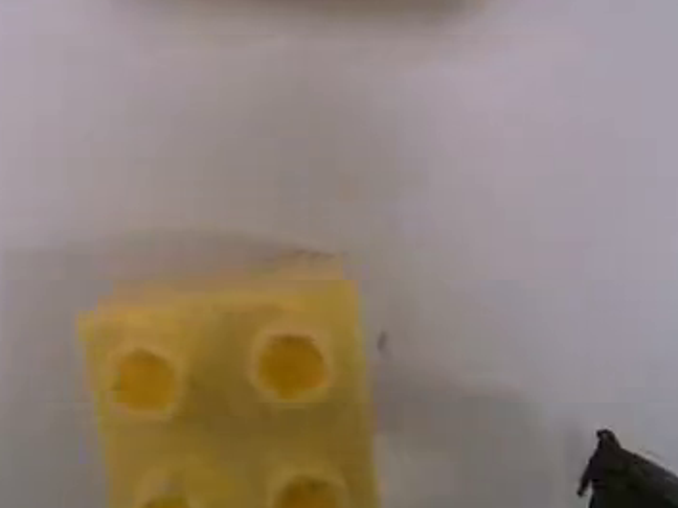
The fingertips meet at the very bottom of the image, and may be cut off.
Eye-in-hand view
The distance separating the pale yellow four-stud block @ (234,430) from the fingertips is 0.015m.
